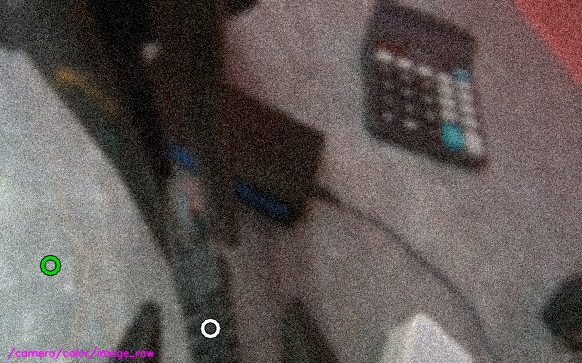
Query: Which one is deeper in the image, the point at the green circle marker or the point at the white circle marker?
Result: The point at the green circle marker.
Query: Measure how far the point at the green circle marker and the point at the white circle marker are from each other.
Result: Roughly 15.0 centimeters.
